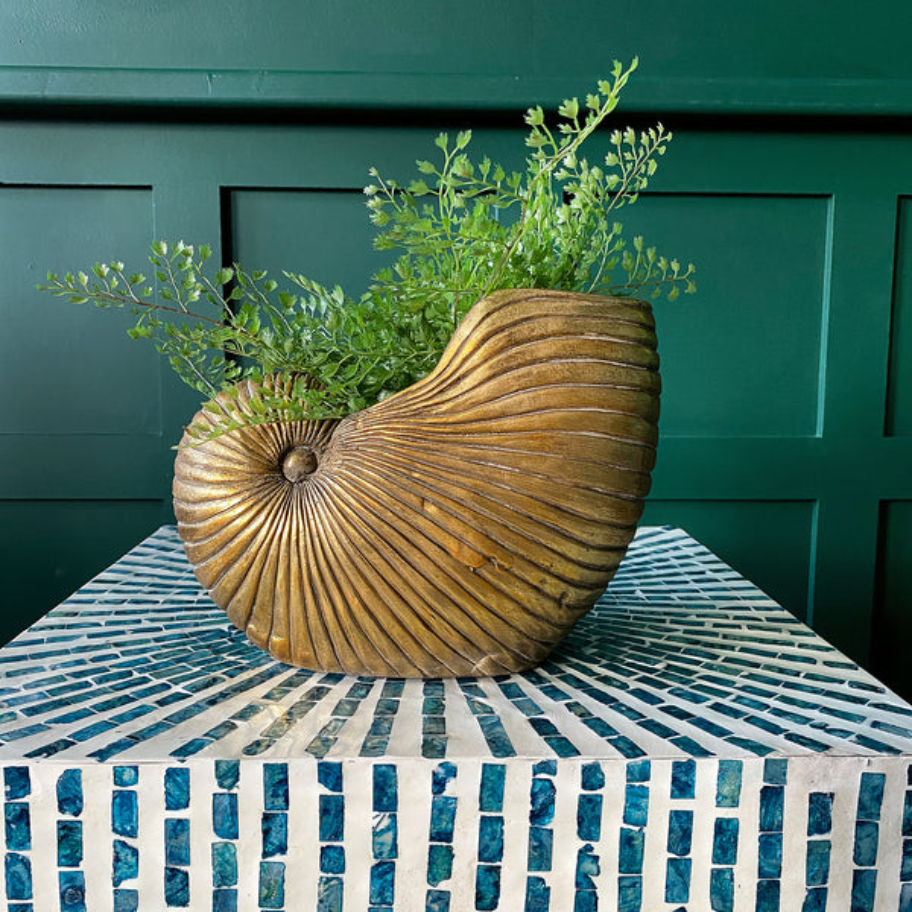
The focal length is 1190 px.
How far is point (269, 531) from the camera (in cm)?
83.8
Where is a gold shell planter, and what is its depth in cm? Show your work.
Pixel: (438, 500)
Opposite edges: (219, 605), (657, 391)
Span in the image = √((657 − 219)² + (605 − 391)²) = 487 px
Actual span ≈ 33.6 cm
Distance from the camera = focal length × actual span ÷ span in the image = 1190 × 33.6 ÷ 487 = 82.1 cm
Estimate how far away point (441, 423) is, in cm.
81.9
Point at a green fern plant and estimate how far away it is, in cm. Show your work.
Pixel: (418, 288)
Opposite edges: (167, 356), (669, 142)
Span in the image = √((669 − 167)² + (356 − 142)²) = 546 px
Actual span ≈ 40.1 cm
Distance from the camera = focal length × actual span ÷ span in the image = 1190 × 40.1 ÷ 546 = 87.4 cm
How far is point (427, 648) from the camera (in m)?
0.83
